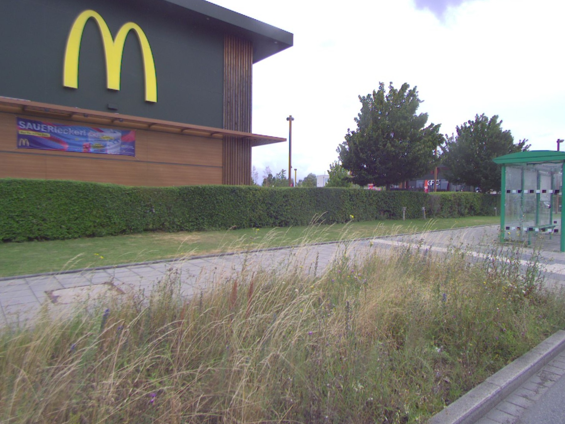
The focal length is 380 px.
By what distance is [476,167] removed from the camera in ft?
79.0

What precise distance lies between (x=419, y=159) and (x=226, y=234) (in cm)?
974

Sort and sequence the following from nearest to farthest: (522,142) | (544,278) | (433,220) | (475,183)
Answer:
(544,278)
(433,220)
(522,142)
(475,183)

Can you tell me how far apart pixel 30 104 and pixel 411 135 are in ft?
48.8

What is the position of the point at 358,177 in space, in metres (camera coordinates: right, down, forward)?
(3.74, -1.63, 18.54)

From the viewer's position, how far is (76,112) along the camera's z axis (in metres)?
14.7

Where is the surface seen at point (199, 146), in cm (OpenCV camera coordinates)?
(-385, -297, 1821)

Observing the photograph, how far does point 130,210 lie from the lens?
10621mm

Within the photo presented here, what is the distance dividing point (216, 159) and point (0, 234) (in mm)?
10640

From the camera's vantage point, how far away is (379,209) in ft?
57.5

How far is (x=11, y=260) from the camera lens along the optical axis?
277 inches

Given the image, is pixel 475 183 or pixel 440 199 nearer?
pixel 440 199

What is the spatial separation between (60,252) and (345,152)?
13.7 meters

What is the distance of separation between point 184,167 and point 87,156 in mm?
3911

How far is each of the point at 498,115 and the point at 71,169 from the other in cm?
2393

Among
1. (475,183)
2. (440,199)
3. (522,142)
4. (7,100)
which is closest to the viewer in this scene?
(7,100)

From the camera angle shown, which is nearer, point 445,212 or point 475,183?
point 445,212

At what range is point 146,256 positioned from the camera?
24.6 ft

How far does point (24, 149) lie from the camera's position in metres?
14.2

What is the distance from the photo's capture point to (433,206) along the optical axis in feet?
64.9

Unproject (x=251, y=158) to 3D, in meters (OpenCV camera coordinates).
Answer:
(-1.57, -2.64, 19.94)

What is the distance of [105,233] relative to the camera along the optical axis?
10.2 m

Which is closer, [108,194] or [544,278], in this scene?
[544,278]
